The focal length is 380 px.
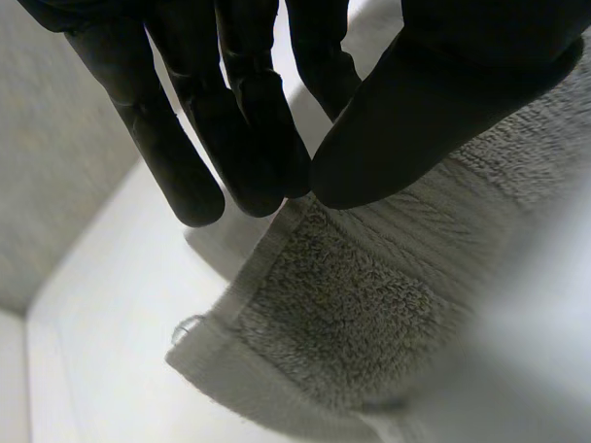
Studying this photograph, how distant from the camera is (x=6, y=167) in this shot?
59.0 centimetres

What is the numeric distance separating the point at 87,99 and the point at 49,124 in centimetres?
7.2

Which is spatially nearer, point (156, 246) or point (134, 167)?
point (156, 246)

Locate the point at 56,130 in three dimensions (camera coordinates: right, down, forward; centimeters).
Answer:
(-38.4, -14.6, 61.4)

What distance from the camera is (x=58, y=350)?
509 millimetres

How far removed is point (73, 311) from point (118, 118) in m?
0.328

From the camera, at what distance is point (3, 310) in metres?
0.636

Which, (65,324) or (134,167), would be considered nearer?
(65,324)

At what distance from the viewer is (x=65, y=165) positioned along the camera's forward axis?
63.4cm

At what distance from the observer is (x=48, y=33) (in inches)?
22.69

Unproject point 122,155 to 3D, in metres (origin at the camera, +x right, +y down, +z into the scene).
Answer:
(-0.307, -0.117, 0.680)

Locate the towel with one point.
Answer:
(349, 295)

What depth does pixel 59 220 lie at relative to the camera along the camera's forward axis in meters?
0.651

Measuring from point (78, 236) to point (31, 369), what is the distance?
231 mm

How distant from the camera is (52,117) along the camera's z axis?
0.606 m

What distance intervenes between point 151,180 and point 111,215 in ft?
0.321

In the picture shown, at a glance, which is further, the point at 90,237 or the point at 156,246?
the point at 90,237

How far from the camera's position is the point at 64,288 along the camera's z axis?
1.980 feet
